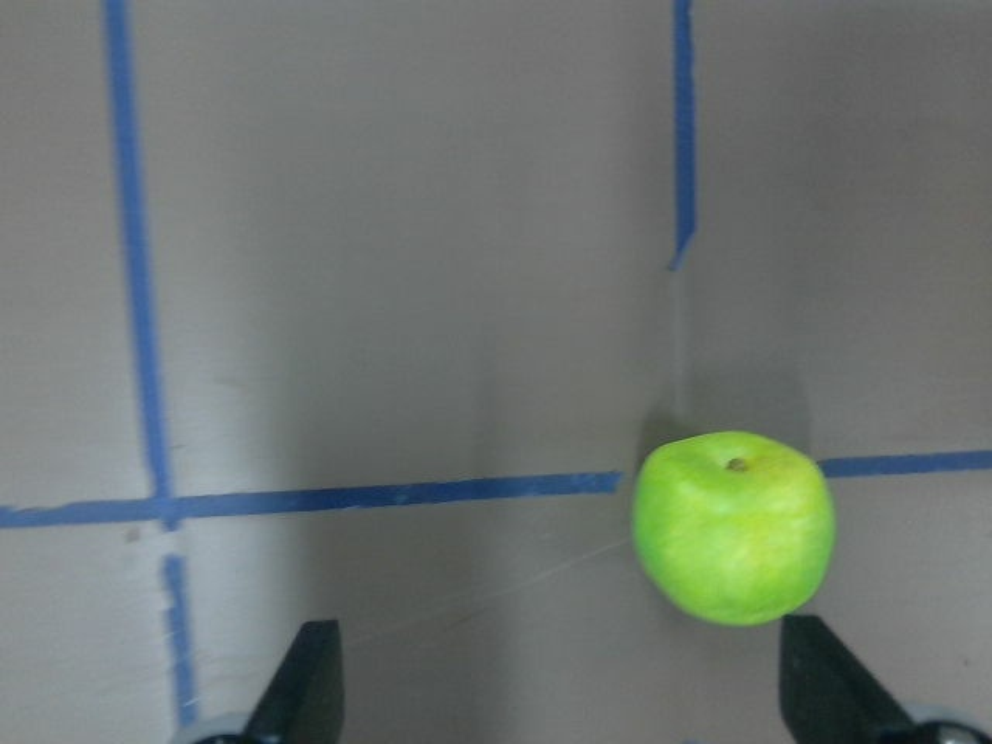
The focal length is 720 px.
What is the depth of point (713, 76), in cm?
33.1
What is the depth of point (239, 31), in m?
0.30
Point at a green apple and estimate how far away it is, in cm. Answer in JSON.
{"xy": [732, 504], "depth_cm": 27.8}
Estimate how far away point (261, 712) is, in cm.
11.3
